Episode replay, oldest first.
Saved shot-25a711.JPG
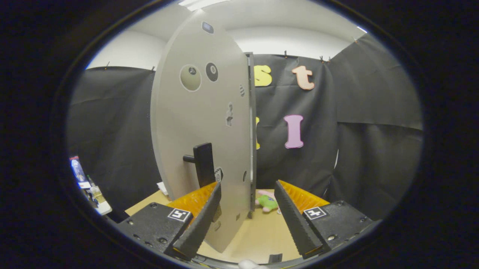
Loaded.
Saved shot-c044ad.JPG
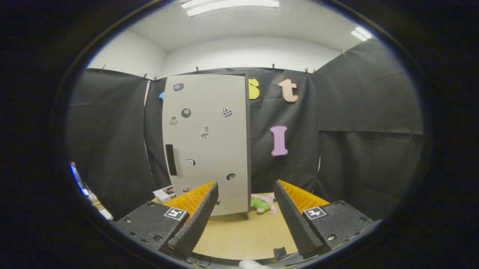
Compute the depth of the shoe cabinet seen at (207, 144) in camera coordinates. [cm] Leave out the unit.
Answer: 49.9
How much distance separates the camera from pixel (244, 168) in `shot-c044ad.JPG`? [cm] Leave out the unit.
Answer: 54.4
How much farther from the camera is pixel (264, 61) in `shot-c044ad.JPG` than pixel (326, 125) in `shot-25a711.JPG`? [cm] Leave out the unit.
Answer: 24.1
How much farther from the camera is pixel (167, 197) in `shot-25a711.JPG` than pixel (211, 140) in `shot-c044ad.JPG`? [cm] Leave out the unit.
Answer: 15.9
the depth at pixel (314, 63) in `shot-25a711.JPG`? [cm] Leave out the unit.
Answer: 81.7
